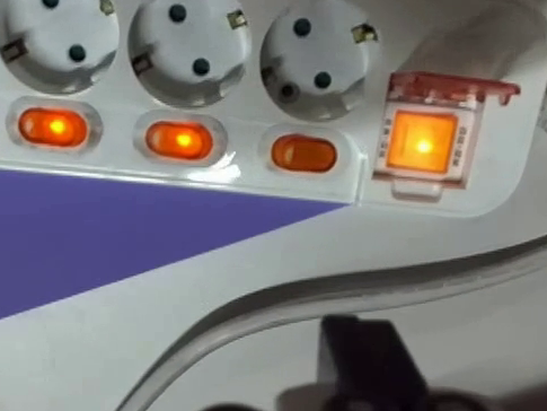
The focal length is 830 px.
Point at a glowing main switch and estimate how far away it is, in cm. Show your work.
Pixel: (422, 141)
Endpoints: (389, 136), (453, 146)
Size in the image = √((453 - 389)² + (146 - 136)²) = 65 px
Physical size ≈ 2.1 cm
Depth = focal length · physical size / size in the image = 830 · 2.1 / 65 = 26.8 cm
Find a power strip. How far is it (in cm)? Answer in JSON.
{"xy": [37, 58], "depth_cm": 27.8}
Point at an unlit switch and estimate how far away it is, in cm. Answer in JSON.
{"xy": [303, 151], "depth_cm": 27.8}
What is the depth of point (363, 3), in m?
0.26
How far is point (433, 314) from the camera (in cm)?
34.6
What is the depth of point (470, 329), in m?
0.35
